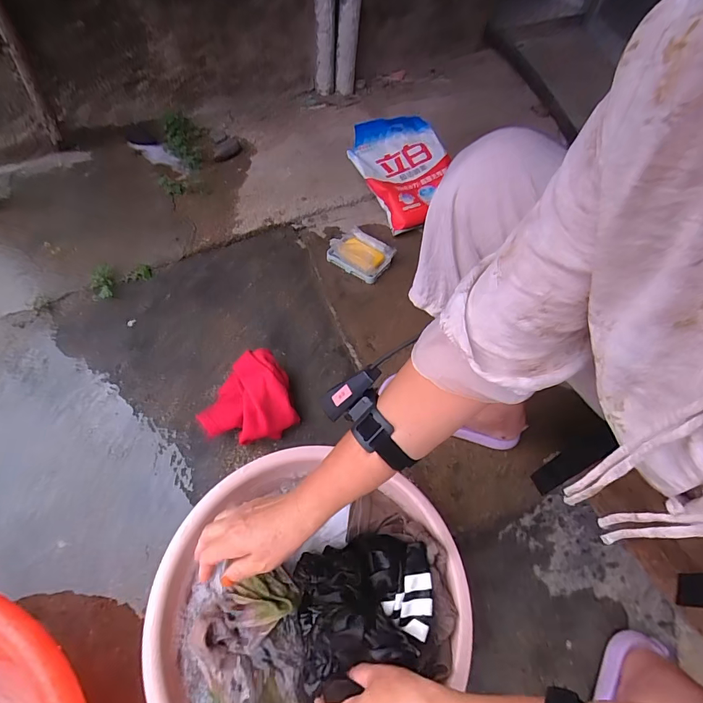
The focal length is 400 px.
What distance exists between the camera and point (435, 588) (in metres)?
0.449

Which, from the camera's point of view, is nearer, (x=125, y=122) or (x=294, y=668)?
(x=294, y=668)

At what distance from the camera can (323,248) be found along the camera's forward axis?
970 millimetres

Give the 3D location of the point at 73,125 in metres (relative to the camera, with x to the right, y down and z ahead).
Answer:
(-0.791, -0.644, 1.138)

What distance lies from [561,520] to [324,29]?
160.3 centimetres

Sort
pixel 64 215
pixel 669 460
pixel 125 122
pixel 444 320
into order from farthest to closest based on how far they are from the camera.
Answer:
pixel 125 122 > pixel 64 215 > pixel 444 320 > pixel 669 460

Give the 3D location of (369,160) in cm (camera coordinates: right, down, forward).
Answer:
(5.0, -52.0, 109.0)

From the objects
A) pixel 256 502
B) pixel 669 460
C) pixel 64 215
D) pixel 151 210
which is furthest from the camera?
pixel 151 210

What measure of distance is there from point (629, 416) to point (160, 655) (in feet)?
1.592

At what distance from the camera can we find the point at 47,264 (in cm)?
85.5

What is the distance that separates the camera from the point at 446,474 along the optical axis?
26.29 inches

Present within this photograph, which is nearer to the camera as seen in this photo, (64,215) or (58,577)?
(58,577)

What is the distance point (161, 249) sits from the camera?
0.920 metres

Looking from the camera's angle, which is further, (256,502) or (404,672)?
(256,502)

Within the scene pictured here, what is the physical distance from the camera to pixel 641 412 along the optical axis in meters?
0.262

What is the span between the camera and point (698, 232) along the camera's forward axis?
0.625 feet

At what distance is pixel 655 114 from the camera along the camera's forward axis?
0.177 m

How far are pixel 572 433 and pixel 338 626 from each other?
49.5 centimetres

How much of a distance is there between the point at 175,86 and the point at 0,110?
0.456 meters

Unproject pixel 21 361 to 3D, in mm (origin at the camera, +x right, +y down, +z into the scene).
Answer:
(-626, 19, 761)

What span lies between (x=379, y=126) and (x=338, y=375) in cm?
72.0

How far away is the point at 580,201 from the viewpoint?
0.770ft

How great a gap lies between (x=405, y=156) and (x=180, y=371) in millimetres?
789
